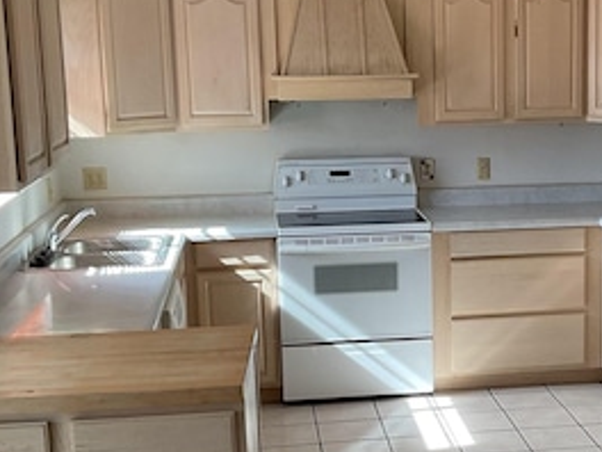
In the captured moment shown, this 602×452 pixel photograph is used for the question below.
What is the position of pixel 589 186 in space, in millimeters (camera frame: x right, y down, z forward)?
(1542, -217, 6063)

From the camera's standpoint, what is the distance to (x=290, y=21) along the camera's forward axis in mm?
5598

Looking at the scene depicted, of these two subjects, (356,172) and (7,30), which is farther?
(356,172)

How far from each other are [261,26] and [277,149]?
0.69m

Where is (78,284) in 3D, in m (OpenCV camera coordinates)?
(-0.79, 0.21, 4.30)

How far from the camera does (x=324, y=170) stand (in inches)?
231

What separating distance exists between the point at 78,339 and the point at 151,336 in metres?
0.20

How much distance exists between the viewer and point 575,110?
566cm

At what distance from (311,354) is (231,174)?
1102mm

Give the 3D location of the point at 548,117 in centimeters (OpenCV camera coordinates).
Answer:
(123, -54, 567)

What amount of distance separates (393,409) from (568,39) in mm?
2002

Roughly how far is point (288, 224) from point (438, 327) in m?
0.88

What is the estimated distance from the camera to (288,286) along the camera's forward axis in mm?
5424

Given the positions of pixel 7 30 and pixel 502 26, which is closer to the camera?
pixel 7 30

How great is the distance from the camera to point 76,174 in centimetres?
596

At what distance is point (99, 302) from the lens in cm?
398

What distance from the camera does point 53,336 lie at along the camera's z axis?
340 cm

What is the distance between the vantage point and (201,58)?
5579 millimetres

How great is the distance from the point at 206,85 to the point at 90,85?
1.79 feet

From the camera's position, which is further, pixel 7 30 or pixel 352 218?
pixel 352 218

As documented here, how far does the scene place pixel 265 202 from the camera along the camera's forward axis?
602cm
